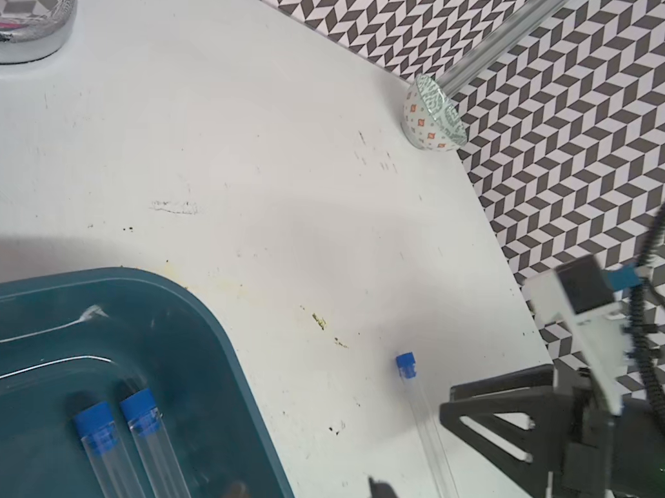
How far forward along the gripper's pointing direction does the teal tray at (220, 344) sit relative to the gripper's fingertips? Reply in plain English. 4 inches along the approach axis.
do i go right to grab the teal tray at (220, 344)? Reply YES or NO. NO
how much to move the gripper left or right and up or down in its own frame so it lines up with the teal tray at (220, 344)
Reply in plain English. The gripper should go 1 inch left and 2 inches down.
